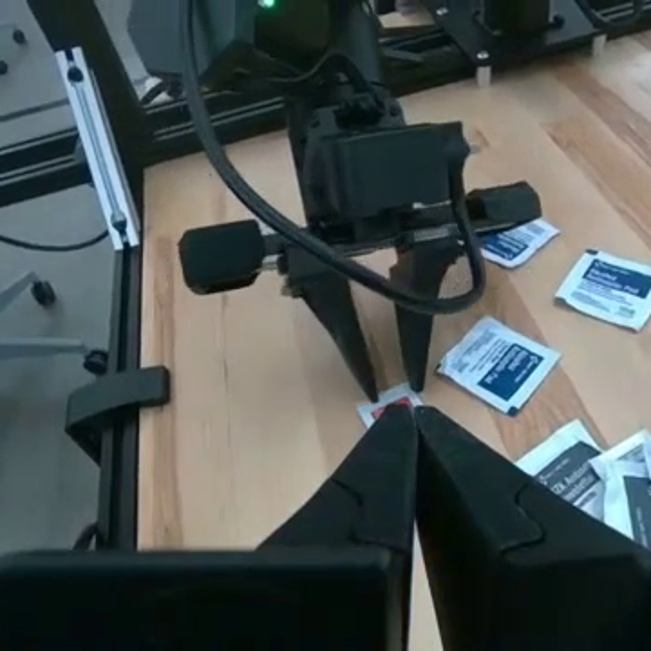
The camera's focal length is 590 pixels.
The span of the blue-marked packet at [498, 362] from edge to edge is 4.8 centimeters.
